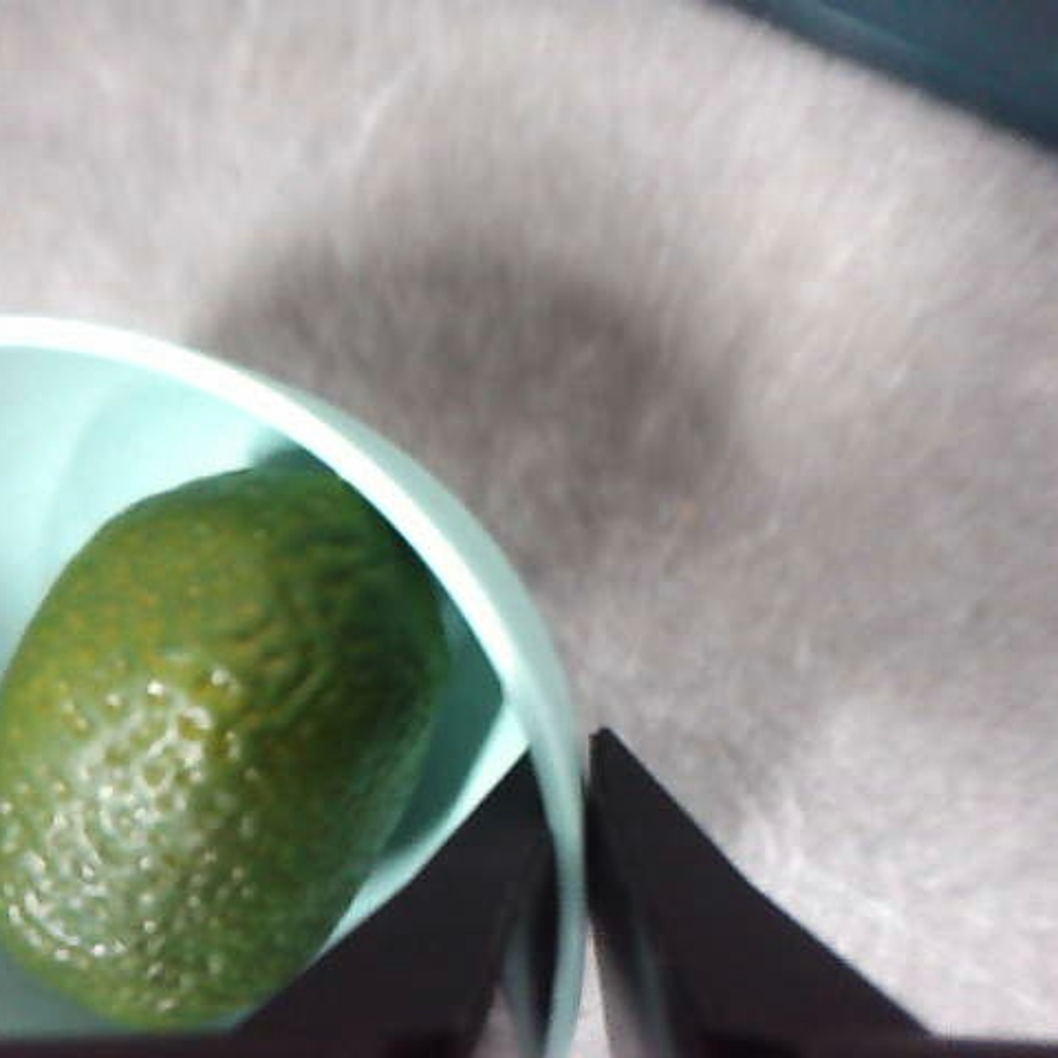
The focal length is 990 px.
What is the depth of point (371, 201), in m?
0.156
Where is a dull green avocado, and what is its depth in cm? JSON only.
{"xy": [208, 732], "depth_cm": 11.1}
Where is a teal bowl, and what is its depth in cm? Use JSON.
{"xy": [7, 435], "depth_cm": 13.4}
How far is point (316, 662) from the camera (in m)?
0.117
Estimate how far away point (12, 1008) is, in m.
0.138
